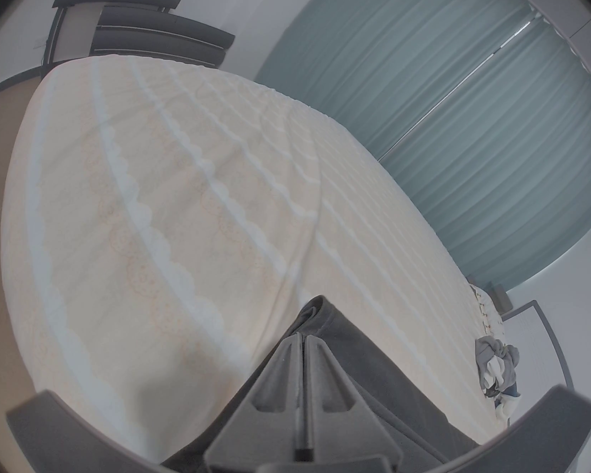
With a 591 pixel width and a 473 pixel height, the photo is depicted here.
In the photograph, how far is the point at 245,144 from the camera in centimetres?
23.8

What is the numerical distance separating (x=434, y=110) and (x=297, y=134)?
1418mm

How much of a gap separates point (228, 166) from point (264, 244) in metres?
0.102

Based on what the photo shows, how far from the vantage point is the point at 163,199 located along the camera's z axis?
12.7 centimetres

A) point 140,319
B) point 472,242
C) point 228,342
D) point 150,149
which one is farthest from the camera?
point 472,242

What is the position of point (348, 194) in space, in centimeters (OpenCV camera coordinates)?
(10.5, -8.5, 35.8)

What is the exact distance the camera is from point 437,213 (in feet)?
4.186

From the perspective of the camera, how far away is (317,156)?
370 millimetres

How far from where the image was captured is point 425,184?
126.2cm

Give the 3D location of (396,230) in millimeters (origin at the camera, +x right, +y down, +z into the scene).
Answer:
(256, -18, 432)

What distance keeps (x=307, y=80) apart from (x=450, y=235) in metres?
1.902

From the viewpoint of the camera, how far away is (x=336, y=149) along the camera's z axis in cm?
53.5

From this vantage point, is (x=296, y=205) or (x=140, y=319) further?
(x=296, y=205)

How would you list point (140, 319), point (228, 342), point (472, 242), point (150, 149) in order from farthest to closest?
point (472, 242), point (150, 149), point (228, 342), point (140, 319)

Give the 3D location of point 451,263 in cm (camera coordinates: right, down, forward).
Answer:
(91.7, 15.1, 87.0)

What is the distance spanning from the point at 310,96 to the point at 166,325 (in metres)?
1.981

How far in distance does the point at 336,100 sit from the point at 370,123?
1.219ft

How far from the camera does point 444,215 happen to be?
4.083ft

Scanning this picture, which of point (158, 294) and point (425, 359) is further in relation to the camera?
point (425, 359)

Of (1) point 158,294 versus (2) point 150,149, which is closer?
(1) point 158,294

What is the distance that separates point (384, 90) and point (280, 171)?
1.591 meters

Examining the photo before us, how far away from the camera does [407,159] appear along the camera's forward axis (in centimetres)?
127.9

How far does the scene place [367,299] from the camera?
20.3cm
